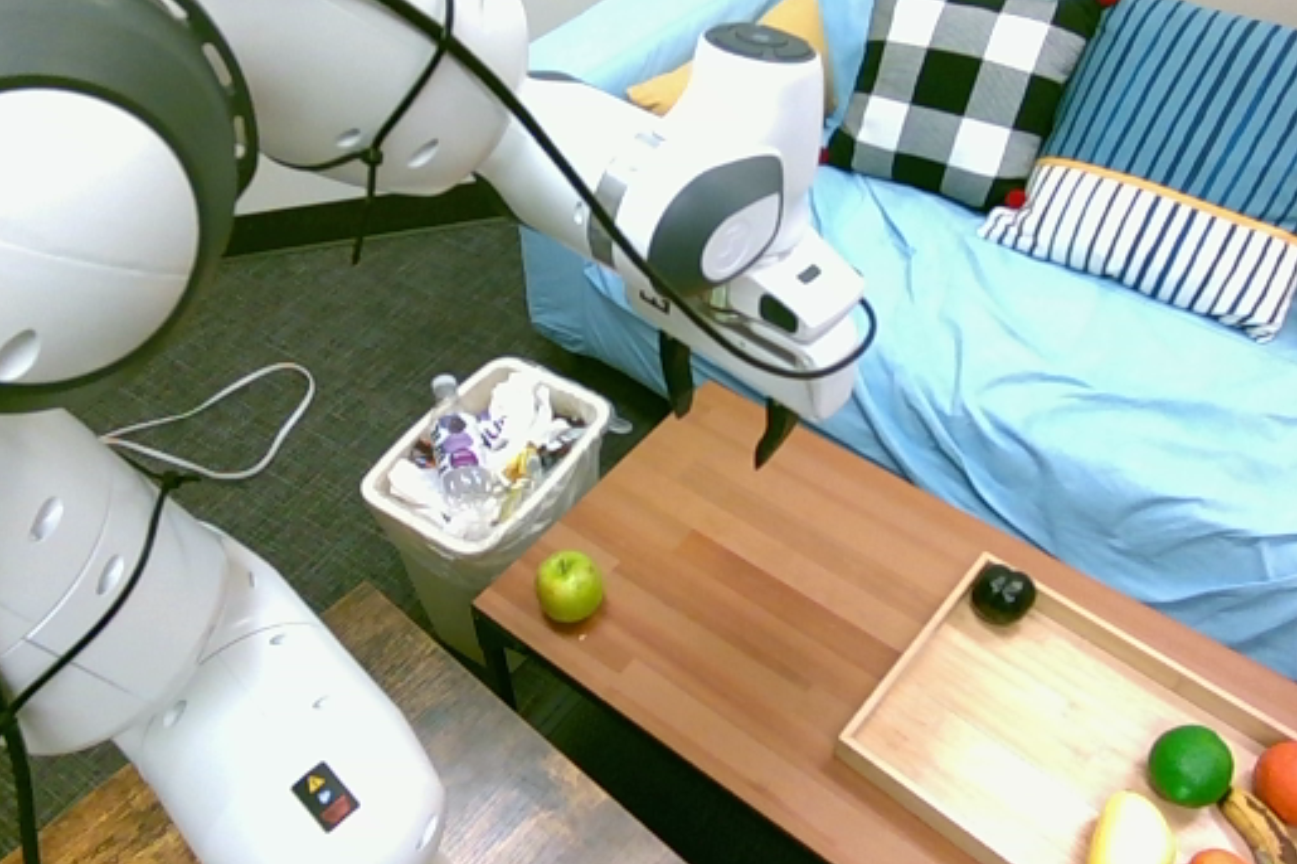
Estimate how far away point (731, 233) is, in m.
0.587
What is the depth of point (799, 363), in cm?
71.6
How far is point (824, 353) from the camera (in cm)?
68.9
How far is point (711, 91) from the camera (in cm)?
58.4
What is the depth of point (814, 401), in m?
0.725
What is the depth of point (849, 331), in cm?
70.2
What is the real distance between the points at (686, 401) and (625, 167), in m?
0.317
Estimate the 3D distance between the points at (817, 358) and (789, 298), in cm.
5.0
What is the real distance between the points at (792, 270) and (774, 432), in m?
0.158
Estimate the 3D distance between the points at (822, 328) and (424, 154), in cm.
37.2
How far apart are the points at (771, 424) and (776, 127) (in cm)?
26.1
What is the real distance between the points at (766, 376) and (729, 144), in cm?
21.6
